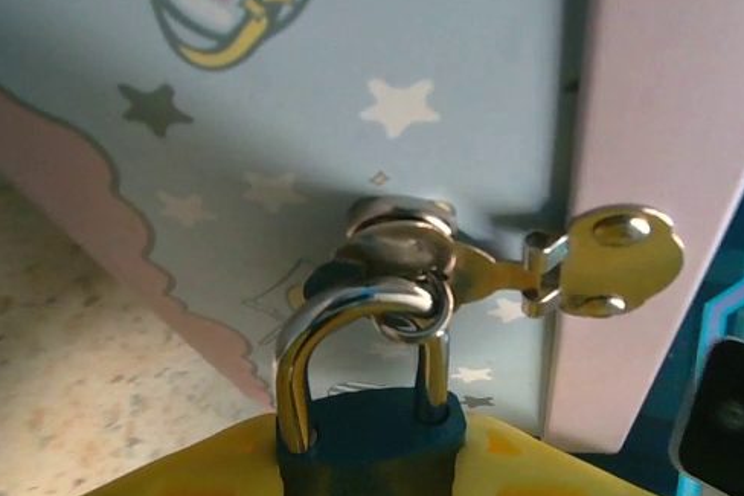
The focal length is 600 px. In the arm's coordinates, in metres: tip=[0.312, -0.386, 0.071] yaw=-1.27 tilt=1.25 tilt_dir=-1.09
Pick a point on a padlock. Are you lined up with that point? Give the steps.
Padlock: pixel (369, 478)
Where the gripper would land, going straight down: (77, 384)
Gap right in the picture: about -0.019 m, ignoring height (the point only appears right of the landing spot because of the viewpoint)
Gap up in the picture: about 0.011 m, ignoring height (the point only appears below the landing spot because of the viewpoint)
Picture right, in the arm's axes = (cos(yaw), sin(yaw)) = (cos(-1.27), sin(-1.27)) = (0.296, -0.955)
Picture up, in the arm's axes = (-sin(yaw), cos(yaw)) = (0.955, 0.296)
Move = gap right * picture right + gap up * picture up = -0.019 * (0.296, -0.955) + 0.011 * (0.955, 0.296) = (0.005, 0.021) m
Target = tip + move = (0.312, -0.386) + (0.005, 0.021) = (0.317, -0.365) m
Distance to move = sqrt(0.005^2 + 0.021^2) = 0.022 m
Lined up (within 0.02 m)? 0.022 >= 0.02, so no
